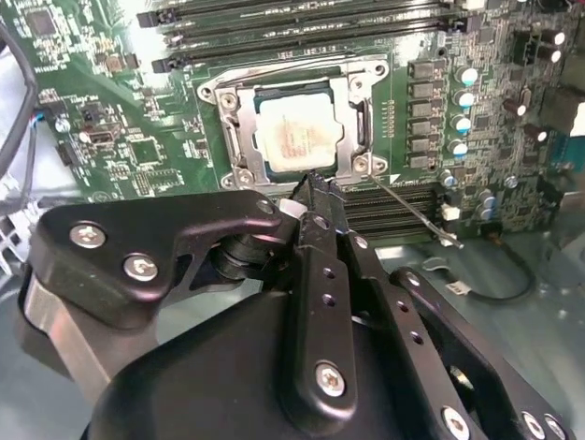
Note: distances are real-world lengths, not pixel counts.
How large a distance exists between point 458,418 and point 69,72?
0.229 m

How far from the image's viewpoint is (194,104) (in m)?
0.205

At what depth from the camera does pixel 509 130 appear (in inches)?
8.38

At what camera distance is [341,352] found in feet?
0.227

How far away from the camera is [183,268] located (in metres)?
0.093

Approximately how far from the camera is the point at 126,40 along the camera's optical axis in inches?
7.38

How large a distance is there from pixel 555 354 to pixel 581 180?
0.336ft

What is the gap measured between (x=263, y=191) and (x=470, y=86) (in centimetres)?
13.1

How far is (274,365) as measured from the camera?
0.068 meters

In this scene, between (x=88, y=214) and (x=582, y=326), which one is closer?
(x=88, y=214)

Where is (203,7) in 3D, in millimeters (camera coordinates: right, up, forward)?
(-43, 102, 177)

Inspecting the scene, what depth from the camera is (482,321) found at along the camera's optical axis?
0.203m

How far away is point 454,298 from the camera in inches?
8.67

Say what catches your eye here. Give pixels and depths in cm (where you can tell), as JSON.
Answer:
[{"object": "cpu cover", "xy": [356, 116], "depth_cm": 20.2}, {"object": "thin wire locking lever", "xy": [415, 212]}]

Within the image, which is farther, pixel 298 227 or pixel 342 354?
pixel 298 227

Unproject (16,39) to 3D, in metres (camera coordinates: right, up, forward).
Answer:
(-0.142, 0.092, 0.187)

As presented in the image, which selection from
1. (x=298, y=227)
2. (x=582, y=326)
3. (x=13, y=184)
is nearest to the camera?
(x=298, y=227)

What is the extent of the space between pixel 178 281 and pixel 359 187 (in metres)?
0.162
